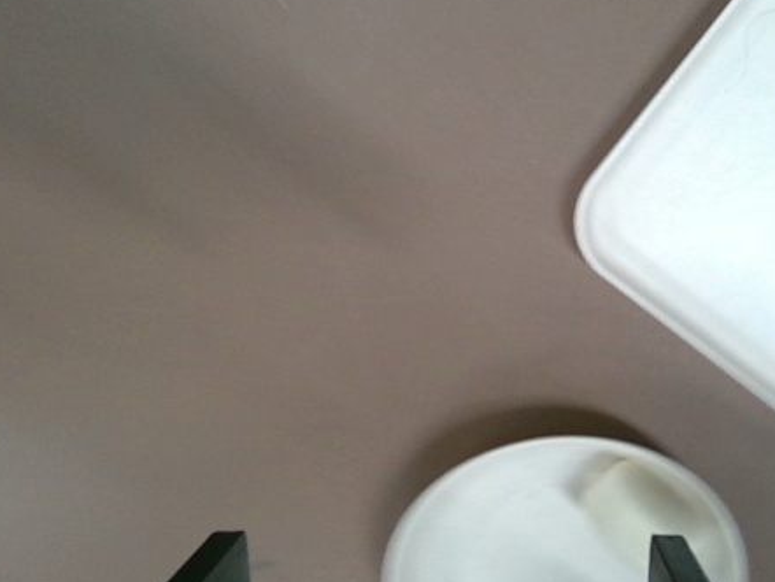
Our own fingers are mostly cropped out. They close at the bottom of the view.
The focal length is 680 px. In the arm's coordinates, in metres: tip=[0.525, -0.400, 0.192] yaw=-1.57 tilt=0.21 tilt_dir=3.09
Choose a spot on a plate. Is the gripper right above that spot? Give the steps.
Plate: pixel (514, 563)
Where the gripper would land: (475, 325)
Error right in the picture ≈ 0.020 m
Error up in the picture ≈ -0.147 m
Picture right, in the arm's axes = (cos(yaw), sin(yaw)) = (cos(-1.57), sin(-1.57)) = (0.001, -1.000)
Picture up, in the arm's axes = (-sin(yaw), cos(yaw)) = (1.000, 0.001)
Move = error right × picture right + error up × picture up = 0.020 × (0.001, -1.000) + (-0.147) × (1.000, 0.001) = (-0.147, -0.020) m
Goal = tip + move = (0.525, -0.400) + (-0.147, -0.020) = (0.378, -0.420) m
Distance to move = √((-0.147)² + (-0.020)²) = 0.148 m
Lined up (within 0.02 m)? 0.148 ≥ 0.02, so no
